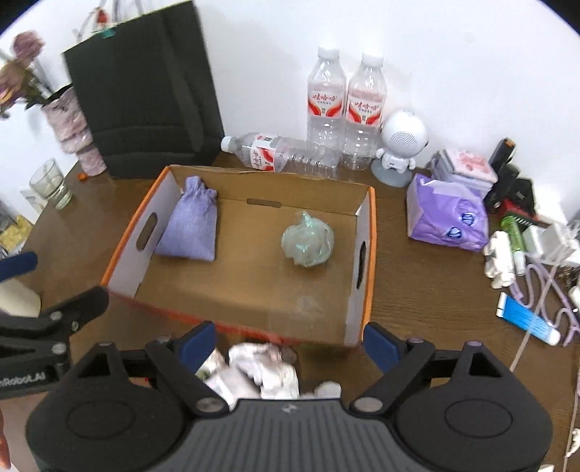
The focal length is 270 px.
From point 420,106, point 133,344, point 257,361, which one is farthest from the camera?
point 420,106

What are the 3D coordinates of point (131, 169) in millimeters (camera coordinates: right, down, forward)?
(-323, -191, 464)

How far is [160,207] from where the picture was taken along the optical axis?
1.276ft

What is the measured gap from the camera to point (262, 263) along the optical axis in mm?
375

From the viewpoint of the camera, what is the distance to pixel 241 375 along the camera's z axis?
0.248 meters

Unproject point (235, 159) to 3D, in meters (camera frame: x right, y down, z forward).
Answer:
(-0.104, -0.200, 0.492)

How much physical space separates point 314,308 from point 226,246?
0.156 metres

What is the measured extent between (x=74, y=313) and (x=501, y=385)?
0.185 m

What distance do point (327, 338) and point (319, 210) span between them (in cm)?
19.9

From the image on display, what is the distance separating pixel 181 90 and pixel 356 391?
0.474m

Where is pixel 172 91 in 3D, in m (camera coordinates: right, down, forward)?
(-0.169, -0.247, 0.307)

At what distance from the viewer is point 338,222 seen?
408mm

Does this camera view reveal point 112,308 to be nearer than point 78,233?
Yes

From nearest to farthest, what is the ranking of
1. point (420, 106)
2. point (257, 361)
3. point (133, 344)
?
point (257, 361)
point (133, 344)
point (420, 106)

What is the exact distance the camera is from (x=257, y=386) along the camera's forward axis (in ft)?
0.840

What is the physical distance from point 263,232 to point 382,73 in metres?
0.326

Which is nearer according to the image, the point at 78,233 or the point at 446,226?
the point at 446,226

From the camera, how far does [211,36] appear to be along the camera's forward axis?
0.317m

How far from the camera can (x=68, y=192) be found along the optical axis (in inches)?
18.36

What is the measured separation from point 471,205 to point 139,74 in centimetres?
54.2

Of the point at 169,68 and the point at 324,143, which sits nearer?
the point at 169,68

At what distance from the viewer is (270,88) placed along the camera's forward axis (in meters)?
0.404

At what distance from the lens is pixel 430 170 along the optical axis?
0.459 metres
